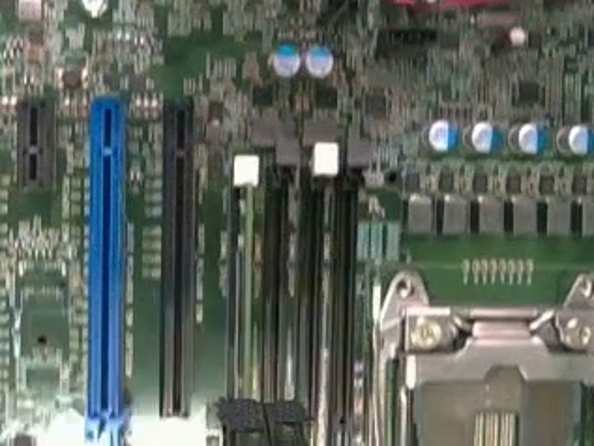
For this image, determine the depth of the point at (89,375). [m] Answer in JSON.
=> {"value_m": 0.208}
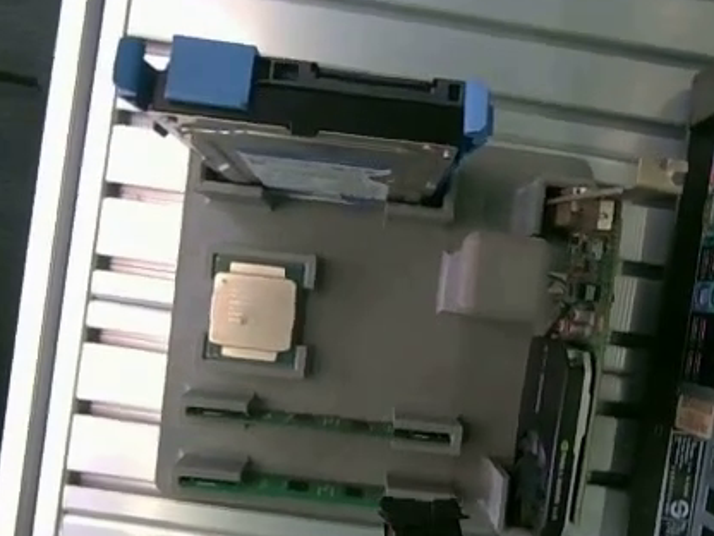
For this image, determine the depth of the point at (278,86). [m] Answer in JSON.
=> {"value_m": 0.221}
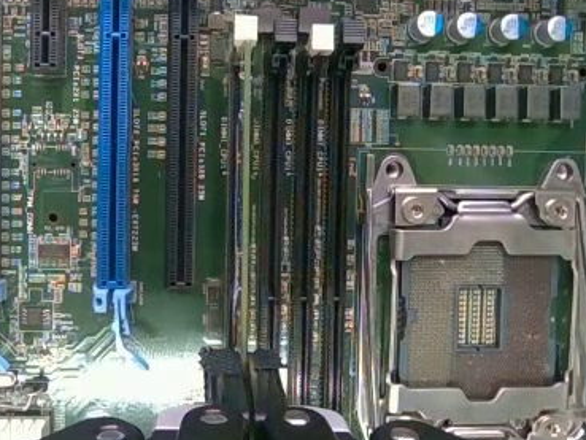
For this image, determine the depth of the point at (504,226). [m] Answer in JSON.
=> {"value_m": 0.204}
